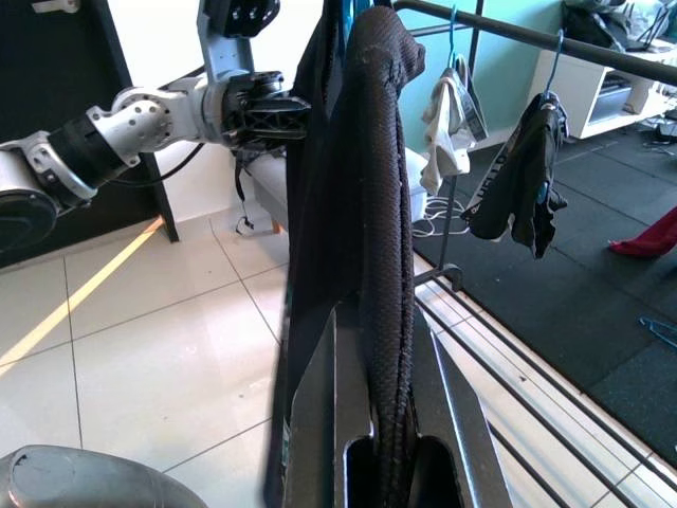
### i need the depth for the point at (359, 437)
Answer in centimetres. Number only.
6.1

### Depth of the point at (387, 381) from the viewer? Answer in centimetres. Number only.
6.8

### Tell me how far into the scene the point at (436, 448) sits, measured from the camera. Answer in centimetres. Number only.
6.1

### Which one is more in the foreground, the point at (90, 160) or the point at (501, 332)?
point at (90, 160)

### does the camera sit more than 50 centimetres from the point at (60, 168)
Reply YES or NO.
NO

### Roughly how far is the point at (501, 332) from the point at (359, 437) in the actual scene? Answer in centimetres. Number only.
124.7

### What's the z-distance of the point at (7, 148) from the camera? Answer in centimetres. Number only.
34.2

